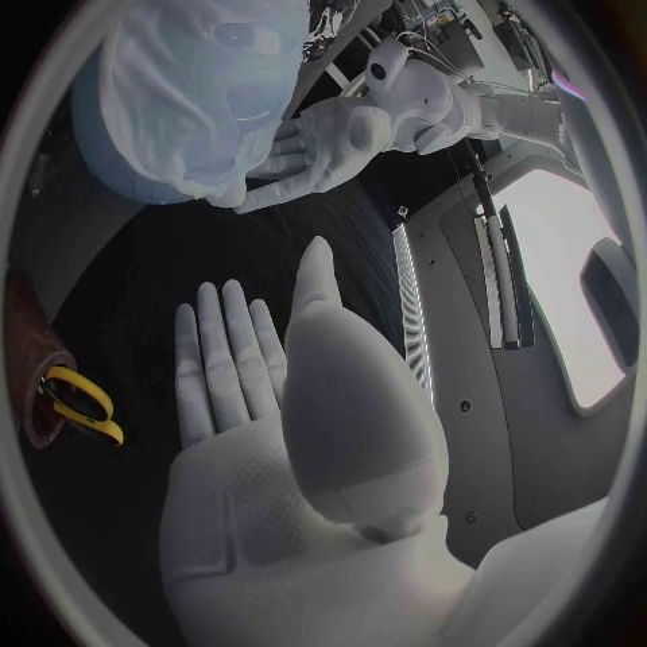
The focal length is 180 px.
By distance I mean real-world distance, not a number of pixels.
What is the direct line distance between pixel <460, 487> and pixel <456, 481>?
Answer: It's about 38 mm.
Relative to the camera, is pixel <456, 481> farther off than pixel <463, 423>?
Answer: Nope
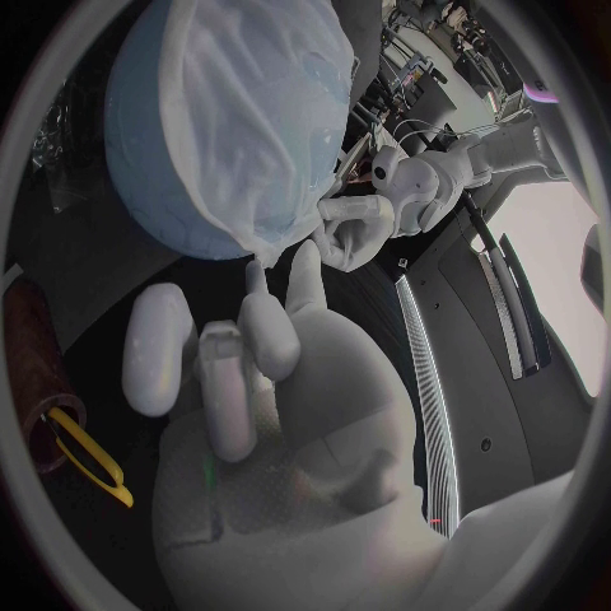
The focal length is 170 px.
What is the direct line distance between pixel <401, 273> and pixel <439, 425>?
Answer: It's about 2363 mm.
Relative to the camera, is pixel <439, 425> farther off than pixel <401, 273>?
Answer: Nope
